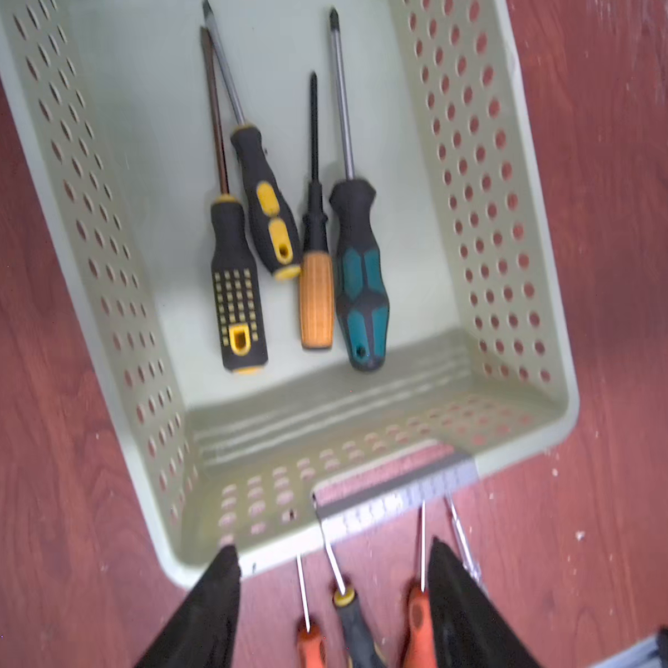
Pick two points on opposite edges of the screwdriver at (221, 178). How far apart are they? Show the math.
Real size ≈ 19.3 cm
Endpoints: (202, 28), (246, 373)
Apparent size = √((246 - 202)² + (373 - 28)²) = 348 px
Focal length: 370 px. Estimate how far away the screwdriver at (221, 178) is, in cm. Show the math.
Depth = focal length × real size / apparent size = 370 × 19.3 / 348 = 20.5 cm
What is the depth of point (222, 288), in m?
0.21
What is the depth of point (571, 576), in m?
0.30
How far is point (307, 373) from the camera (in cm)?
24.6
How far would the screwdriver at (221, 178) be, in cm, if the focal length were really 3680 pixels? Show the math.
Depth = focal length × real size / apparent size = 3680 × 19.3 / 348 = 204.1 cm
